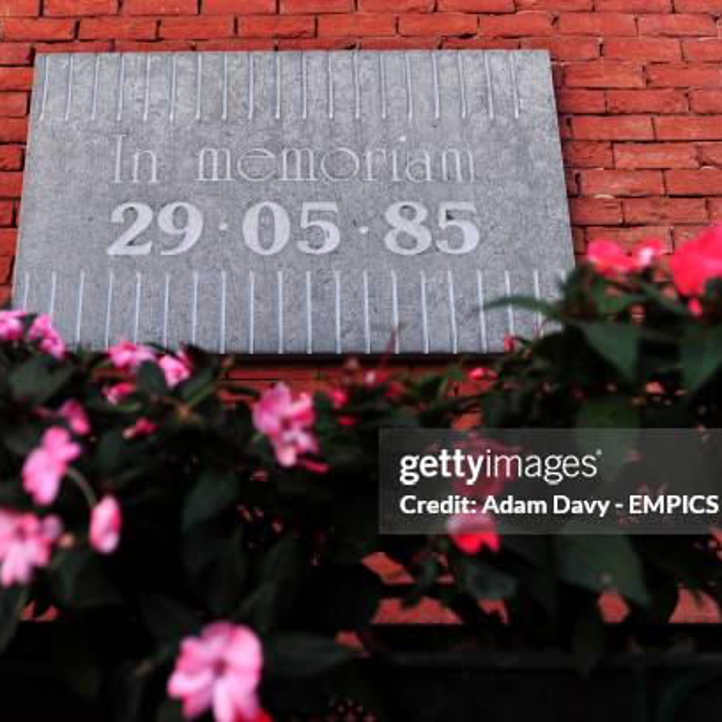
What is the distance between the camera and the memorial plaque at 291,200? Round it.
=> In this image, the depth of the memorial plaque at 291,200 is roughly 350cm.
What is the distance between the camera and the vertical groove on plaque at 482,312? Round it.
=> In this image, the depth of the vertical groove on plaque at 482,312 is roughly 341cm.
